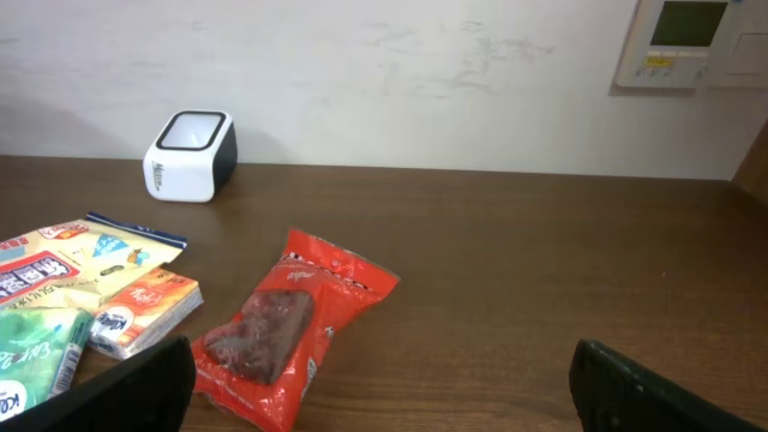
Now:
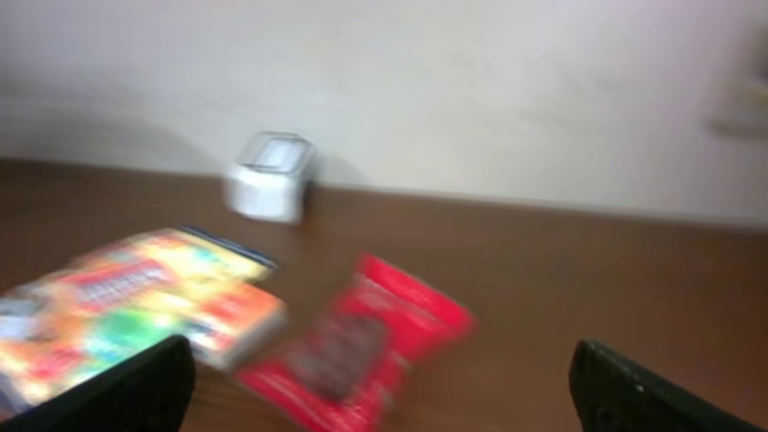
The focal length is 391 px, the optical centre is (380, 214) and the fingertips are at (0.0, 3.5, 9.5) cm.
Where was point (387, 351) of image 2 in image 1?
[312, 322]
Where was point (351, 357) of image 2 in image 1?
[274, 332]
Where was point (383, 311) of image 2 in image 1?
[307, 282]
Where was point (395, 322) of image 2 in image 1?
[319, 292]
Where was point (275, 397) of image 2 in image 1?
[201, 385]
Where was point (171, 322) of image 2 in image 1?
[70, 318]
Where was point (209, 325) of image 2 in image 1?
[116, 317]
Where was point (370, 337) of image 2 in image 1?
[294, 310]
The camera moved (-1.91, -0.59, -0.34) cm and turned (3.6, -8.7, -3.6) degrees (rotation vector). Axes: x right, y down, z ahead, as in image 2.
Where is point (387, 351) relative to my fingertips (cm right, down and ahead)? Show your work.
Same point in image 1: (312, 322)
Lens distortion: small
With the camera's turn undone = (312, 322) rotated by (-3.6, 8.7, 3.6) degrees = (364, 344)
Shift in x = 364 − 387 = -23 px
Pixels from centre = 364 − 380 = -16 px
Depth = (focal length × move right − pixels from centre × move ahead) ÷ shift = (391 × (-1.91) − (-16) × (-0.34)) ÷ (-23) = (-746.81 − 5.44) ÷ (-23) = -752.25 ÷ (-23) = 32.7 cm
Right of the camera = (x − centre x) × depth ÷ focal length = (387 − 380) × 32.7 ÷ 391 = 0.6 cm
Down from the camera = (y − centre y) × depth ÷ focal length = (351 − 214) × 32.7 ÷ 391 = 11.5 cm
From the fingertips = (right, down, depth) − fingertips = (0.6, 11.5, 32.7) − (0.0, 3.5, 9.5) = (0.6, 8.0, 23.2) cm
If I closed now, would that point be between the fingertips? no
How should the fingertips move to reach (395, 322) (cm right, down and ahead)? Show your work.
Same point in image 1: (319, 292)
Lens distortion: small
With the camera's turn undone = (319, 292) rotated by (-3.6, 8.7, 3.6) degrees = (373, 315)
Shift in x = 373 − 395 = -22 px
Pixels from centre = 373 − 380 = -7 px
Depth = (focal length × move right − pixels from centre × move ahead) ÷ shift = (391 × (-1.91) − (-7) × (-0.34)) ÷ (-22) = (-746.81 − 2.38) ÷ (-22) = -749.19 ÷ (-22) = 34.1 cm
Right of the camera = (x − centre x) × depth ÷ focal length = (395 − 380) × 34.1 ÷ 391 = 1.3 cm
Down from the camera = (y − centre y) × depth ÷ focal length = (322 − 214) × 34.1 ÷ 391 = 9.4 cm
From the fingertips = (right, down, depth) − fingertips = (1.3, 9.4, 34.1) − (0.0, 3.5, 9.5) = (1.3, 5.9, 24.6) cm
If I closed now, would that point be between the fingertips? no
